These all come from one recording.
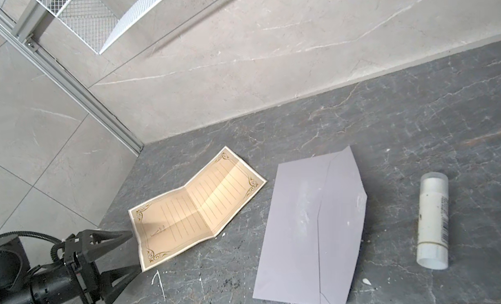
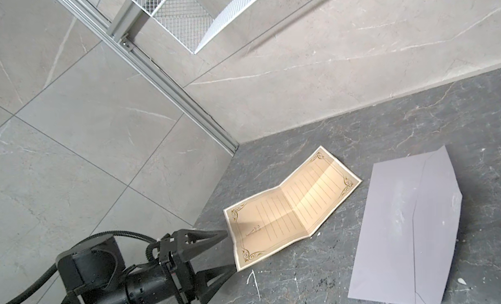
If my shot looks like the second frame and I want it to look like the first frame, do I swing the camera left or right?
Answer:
Right
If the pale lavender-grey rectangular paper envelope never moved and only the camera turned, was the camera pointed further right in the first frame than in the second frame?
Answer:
Yes
